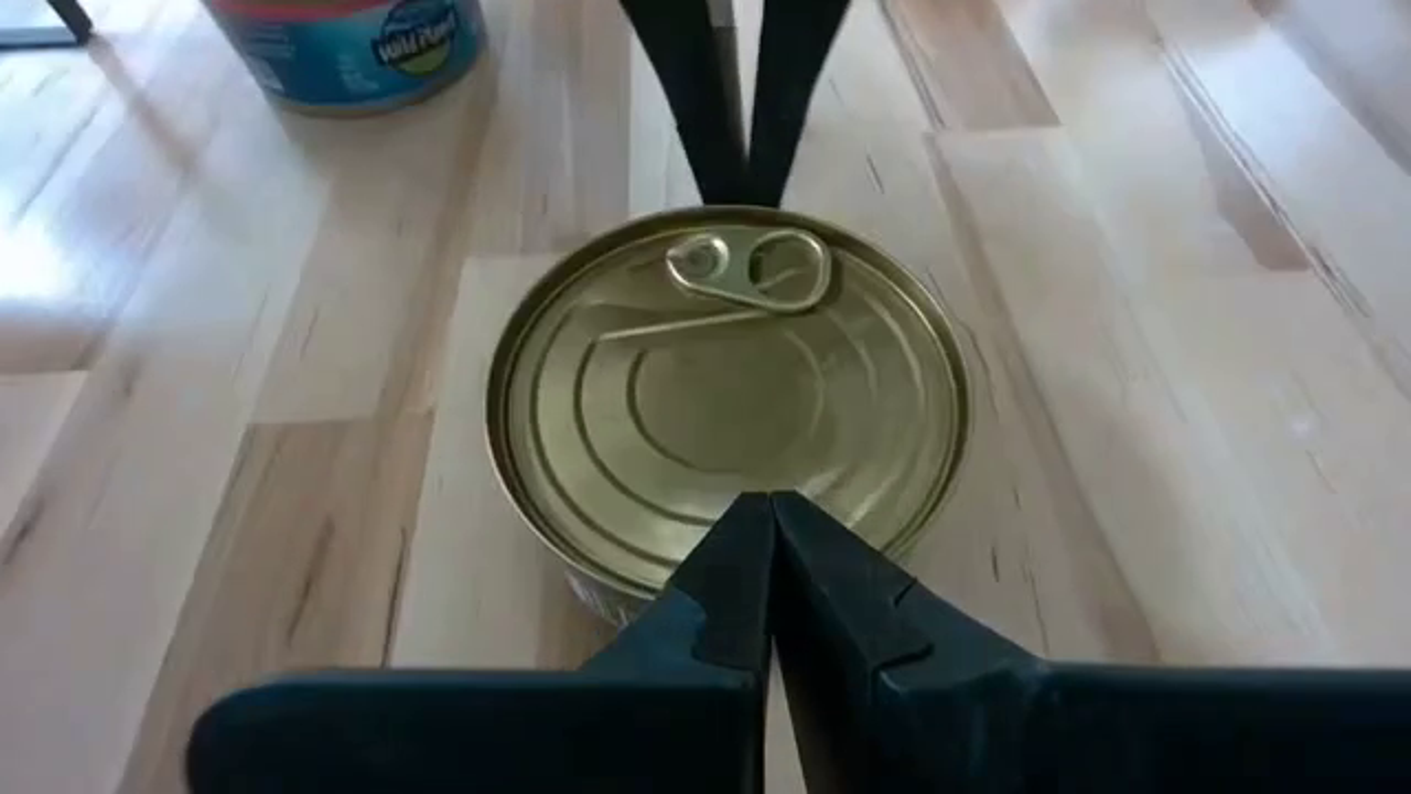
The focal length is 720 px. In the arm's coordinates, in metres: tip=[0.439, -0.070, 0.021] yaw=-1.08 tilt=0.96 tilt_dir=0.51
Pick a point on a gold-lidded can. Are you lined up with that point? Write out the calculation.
Gold-lidded can: pixel (728, 353)
Where the gripper would land if lowered vertically: (769, 606)
Error right in the image: about -0.007 m
Error up in the image: about 0.036 m
Image right, in the arm's axes = (cos(yaw), sin(yaw)) = (cos(-1.08), sin(-1.08)) = (0.471, -0.882)
Image up, in the arm's axes = (-sin(yaw), cos(yaw)) = (0.882, 0.471)
Move = error right * image right + error up * image up = -0.007 * (0.471, -0.882) + 0.036 * (0.882, 0.471) = (0.028, 0.023) m
Goal = tip + move = (0.439, -0.070) + (0.028, 0.023) = (0.467, -0.047) m
Distance to move = sqrt(0.028^2 + 0.023^2) = 0.036 m
Lined up (within 0.02 m)? 0.036 >= 0.02, so no
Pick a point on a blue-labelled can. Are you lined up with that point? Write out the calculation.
Blue-labelled can: pixel (345, 56)
Where the gripper would land if lowered vertically: (769, 606)
Error right in the image: about -0.120 m
Error up in the image: about 0.160 m
Image right, in the arm's axes = (cos(yaw), sin(yaw)) = (cos(-1.08), sin(-1.08)) = (0.471, -0.882)
Image up, in the arm's axes = (-sin(yaw), cos(yaw)) = (0.882, 0.471)
Move = error right * image right + error up * image up = -0.120 * (0.471, -0.882) + 0.160 * (0.882, 0.471) = (0.085, 0.181) m
Goal = tip + move = (0.439, -0.070) + (0.085, 0.181) = (0.524, 0.111) m
Distance to move = sqrt(0.085^2 + 0.181^2) = 0.200 m
Lined up (within 0.02 m)? 0.200 >= 0.02, so no
